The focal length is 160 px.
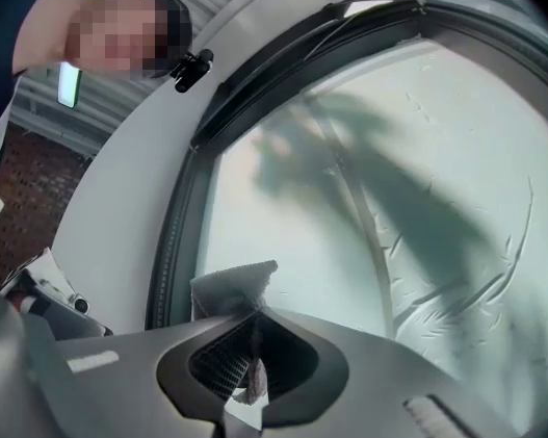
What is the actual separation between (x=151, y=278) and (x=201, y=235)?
0.605 feet

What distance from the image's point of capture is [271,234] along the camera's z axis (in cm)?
27.2

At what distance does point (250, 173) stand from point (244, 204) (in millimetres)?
98

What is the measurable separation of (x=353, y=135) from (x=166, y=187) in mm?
559

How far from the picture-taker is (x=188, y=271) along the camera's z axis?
1.184 feet

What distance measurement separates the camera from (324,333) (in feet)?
0.215

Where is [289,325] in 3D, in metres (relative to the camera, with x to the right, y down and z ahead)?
(0.009, 0.057, 0.074)

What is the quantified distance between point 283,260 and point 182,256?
0.285 meters

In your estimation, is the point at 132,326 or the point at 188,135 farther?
the point at 188,135

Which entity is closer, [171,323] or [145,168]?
[171,323]

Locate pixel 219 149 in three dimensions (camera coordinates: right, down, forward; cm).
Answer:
(-20.0, -26.7, 55.3)

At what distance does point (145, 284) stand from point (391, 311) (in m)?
0.521

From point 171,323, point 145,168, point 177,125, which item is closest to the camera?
point 171,323

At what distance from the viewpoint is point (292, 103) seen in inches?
16.81

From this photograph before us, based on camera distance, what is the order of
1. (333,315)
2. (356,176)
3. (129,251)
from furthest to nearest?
1. (129,251)
2. (356,176)
3. (333,315)

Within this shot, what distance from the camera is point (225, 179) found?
476 millimetres

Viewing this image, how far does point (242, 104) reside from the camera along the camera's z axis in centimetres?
42.9

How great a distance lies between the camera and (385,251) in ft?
0.529

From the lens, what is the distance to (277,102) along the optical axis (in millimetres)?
423

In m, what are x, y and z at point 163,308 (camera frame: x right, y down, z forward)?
(-0.249, 0.199, 0.272)

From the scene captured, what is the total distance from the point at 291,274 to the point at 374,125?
29.5 cm

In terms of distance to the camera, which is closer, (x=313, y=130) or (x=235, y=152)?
(x=313, y=130)

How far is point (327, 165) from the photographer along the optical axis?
0.266 meters
